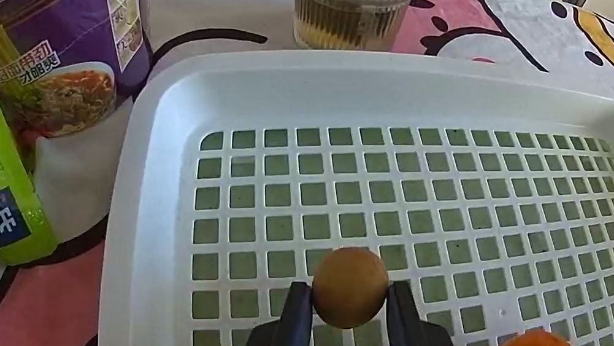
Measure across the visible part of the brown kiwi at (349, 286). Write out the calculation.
True span ≈ 2.7 cm
Edge pixels: (333, 250), (366, 323)
Span in the image = √((366 - 333)² + (323 - 250)²) = 80 px
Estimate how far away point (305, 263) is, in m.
0.151
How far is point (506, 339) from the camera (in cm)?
14.8
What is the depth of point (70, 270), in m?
0.135
